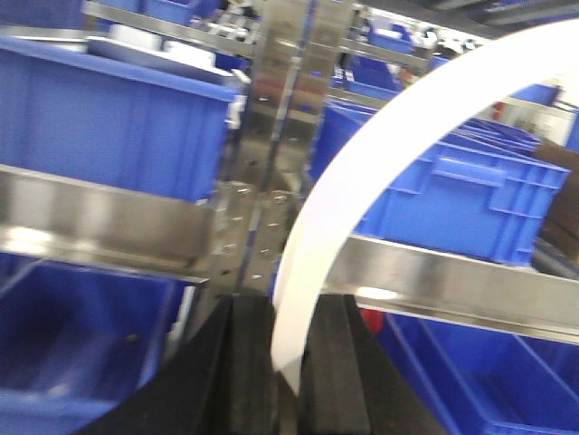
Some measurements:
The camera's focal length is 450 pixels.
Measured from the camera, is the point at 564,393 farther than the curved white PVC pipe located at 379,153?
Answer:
yes
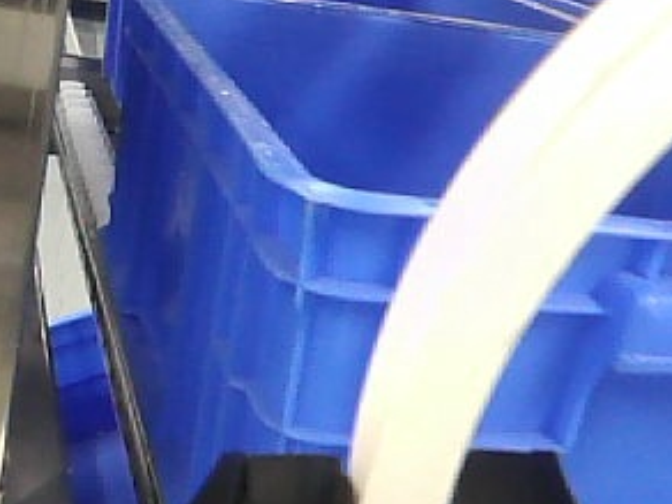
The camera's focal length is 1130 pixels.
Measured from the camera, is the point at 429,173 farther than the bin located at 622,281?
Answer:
yes
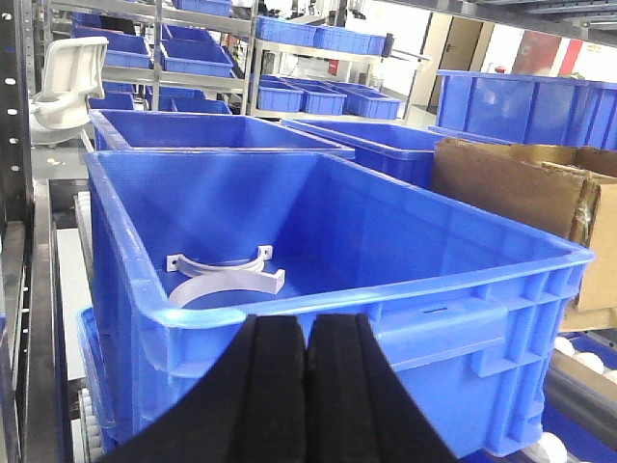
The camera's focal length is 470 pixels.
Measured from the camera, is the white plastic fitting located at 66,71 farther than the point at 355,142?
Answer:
yes
